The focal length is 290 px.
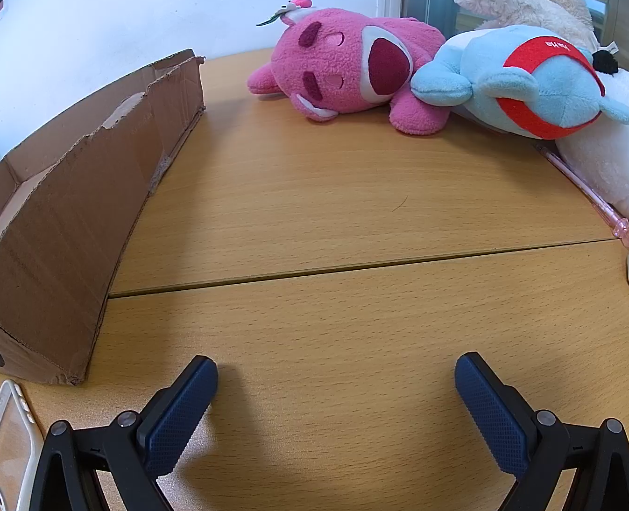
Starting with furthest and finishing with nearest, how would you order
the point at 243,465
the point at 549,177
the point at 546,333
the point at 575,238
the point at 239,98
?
the point at 239,98 > the point at 549,177 > the point at 575,238 > the point at 546,333 > the point at 243,465

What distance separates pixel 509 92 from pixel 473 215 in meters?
0.08

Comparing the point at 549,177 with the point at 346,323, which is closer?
the point at 346,323

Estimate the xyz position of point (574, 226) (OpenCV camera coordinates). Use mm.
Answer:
(197, -27, 153)

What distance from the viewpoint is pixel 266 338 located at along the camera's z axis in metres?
0.12

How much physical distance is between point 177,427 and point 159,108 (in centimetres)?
23.7

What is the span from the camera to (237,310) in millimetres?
131

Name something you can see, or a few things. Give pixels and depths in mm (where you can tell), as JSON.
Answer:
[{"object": "red band", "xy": [523, 119]}, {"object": "fuzzy pink plush", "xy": [358, 73], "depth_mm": 201}, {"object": "clear phone case", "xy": [5, 463]}, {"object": "thin translucent pink pen", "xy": [587, 192]}, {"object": "cardboard box", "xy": [68, 211]}]

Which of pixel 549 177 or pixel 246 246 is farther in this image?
pixel 549 177

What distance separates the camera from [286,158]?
212mm

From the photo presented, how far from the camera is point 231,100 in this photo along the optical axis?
0.33 m

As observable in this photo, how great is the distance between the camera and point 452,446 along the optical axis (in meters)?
0.08

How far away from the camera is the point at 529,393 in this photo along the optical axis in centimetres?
9.0

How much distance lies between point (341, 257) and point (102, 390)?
14.5 centimetres

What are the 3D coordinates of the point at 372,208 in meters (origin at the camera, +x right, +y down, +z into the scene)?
(0.035, -0.028, 0.169)

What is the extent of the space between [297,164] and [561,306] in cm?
19.8

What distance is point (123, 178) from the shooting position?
0.16 m

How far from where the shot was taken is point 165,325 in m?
0.13
